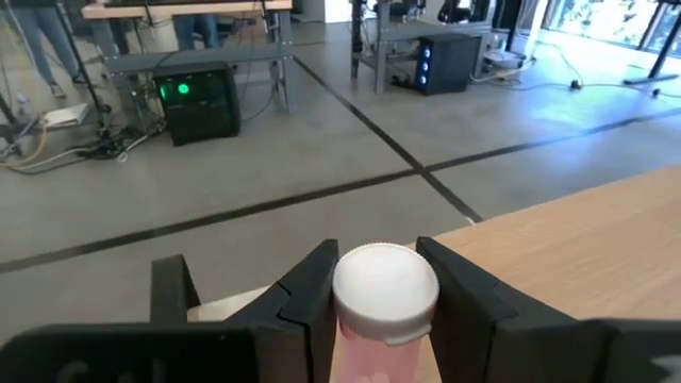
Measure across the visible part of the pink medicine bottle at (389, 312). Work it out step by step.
Real span ≈ 2.3 cm
Edge pixels: (336, 312), (433, 312)
Span in pixels = 433 - 336 = 97 px
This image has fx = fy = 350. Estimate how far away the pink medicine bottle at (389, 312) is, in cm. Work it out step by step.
Depth = focal length * real span / span in pixels = 350 * 2.3 / 97 = 8.3 cm
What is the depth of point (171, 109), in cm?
231.4
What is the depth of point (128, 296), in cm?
134.8
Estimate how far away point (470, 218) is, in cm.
170.8
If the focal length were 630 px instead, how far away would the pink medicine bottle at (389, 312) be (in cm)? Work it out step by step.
Depth = focal length * real span / span in pixels = 630 * 2.3 / 97 = 14.9 cm
